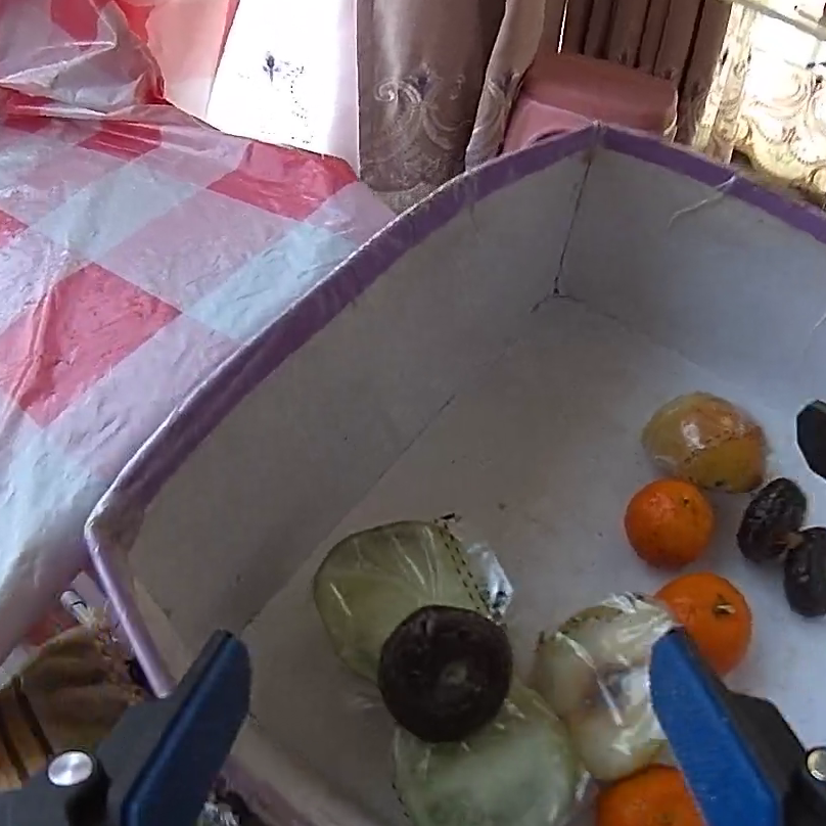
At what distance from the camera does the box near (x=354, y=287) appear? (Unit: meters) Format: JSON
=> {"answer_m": 0.193}
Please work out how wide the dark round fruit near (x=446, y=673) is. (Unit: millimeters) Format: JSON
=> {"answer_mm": 39}
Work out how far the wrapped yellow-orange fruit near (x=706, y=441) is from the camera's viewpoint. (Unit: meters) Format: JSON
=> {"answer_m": 0.259}
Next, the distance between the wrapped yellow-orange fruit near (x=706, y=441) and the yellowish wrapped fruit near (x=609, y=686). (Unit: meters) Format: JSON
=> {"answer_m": 0.120}
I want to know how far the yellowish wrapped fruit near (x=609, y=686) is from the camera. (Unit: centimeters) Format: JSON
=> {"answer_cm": 20.0}
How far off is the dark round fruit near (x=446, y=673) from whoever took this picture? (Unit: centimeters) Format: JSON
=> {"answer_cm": 17.6}
